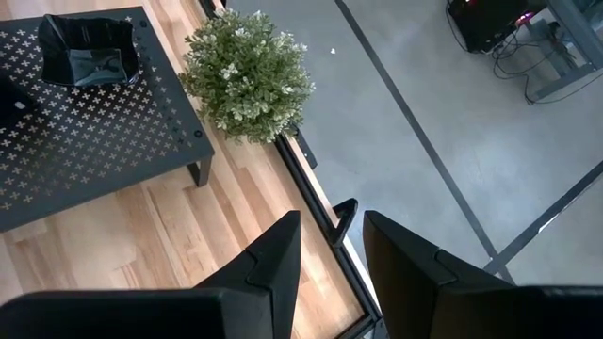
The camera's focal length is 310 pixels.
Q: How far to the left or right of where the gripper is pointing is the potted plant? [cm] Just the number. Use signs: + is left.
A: 9.3
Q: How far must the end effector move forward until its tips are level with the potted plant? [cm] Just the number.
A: 33.1
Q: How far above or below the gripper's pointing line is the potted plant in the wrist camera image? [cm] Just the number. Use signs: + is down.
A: -3.1
